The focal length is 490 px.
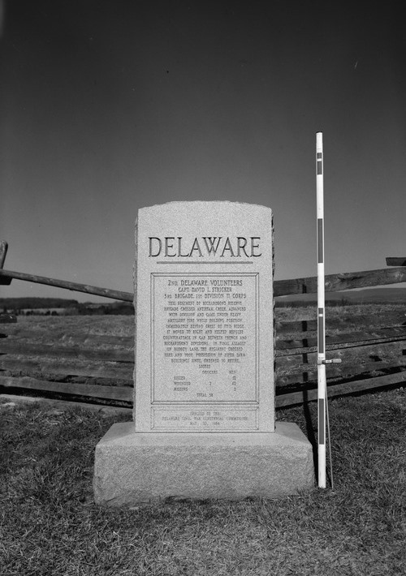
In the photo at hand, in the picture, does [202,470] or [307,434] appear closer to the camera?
[202,470]

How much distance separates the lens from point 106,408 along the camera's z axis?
701 centimetres

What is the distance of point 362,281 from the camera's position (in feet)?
22.6

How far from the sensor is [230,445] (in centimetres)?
400

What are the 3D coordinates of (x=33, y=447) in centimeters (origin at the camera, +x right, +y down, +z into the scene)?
(-187, 177, 542)

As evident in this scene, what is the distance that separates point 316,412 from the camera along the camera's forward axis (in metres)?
6.53

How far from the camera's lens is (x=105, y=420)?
6.41 metres

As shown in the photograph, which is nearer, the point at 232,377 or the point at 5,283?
the point at 232,377

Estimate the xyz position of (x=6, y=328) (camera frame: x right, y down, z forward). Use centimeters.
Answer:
(-326, 68, 816)

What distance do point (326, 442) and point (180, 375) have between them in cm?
207

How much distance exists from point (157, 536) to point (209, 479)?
731mm

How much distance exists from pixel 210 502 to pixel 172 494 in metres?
0.32

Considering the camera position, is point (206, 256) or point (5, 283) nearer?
point (206, 256)

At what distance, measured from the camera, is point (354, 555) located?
3133 mm

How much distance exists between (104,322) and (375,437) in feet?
41.0

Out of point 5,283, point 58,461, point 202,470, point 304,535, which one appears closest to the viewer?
point 304,535

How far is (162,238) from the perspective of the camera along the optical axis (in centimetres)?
434

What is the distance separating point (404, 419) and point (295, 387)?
222 cm

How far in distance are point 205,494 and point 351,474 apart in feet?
4.23

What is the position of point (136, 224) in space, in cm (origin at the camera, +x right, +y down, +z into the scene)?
(-60, -57, 437)

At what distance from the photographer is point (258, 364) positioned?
4293 millimetres

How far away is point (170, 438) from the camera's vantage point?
4.12 m

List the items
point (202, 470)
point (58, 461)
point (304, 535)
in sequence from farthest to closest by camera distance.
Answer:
point (58, 461) → point (202, 470) → point (304, 535)
